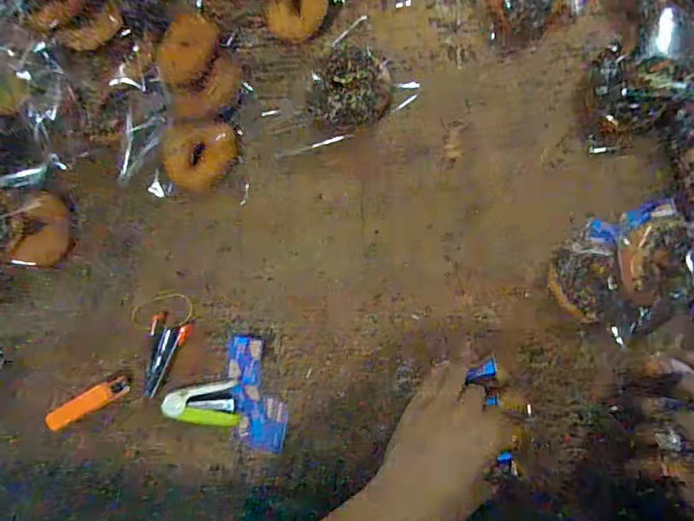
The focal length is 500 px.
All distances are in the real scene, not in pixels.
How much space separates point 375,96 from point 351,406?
347 mm

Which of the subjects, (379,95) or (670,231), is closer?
(670,231)

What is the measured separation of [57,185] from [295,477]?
42.6cm

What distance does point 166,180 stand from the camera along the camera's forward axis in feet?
1.942

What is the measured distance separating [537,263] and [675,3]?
297 millimetres

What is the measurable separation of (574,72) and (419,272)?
26.8 cm

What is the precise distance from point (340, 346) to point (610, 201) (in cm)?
33.3

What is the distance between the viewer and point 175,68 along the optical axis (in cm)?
58.0

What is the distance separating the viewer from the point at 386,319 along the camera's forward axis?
1.852 feet

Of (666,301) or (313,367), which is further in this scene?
(313,367)

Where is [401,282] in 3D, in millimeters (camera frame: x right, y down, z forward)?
(62, 25, 561)

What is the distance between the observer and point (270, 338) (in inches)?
23.18

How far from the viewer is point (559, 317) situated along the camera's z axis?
1.710 ft

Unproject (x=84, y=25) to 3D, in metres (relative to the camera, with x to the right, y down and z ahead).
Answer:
(-0.287, -0.257, 0.557)

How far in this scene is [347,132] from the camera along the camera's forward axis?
21.93 inches

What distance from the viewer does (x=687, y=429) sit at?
0.410 meters

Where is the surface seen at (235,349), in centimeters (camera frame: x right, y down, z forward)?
(-13.2, 10.6, 59.5)

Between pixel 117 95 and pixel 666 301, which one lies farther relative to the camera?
pixel 117 95

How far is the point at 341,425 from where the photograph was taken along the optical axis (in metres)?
0.562

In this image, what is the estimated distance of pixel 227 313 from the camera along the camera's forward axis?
0.592 m

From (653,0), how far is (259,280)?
0.516 meters
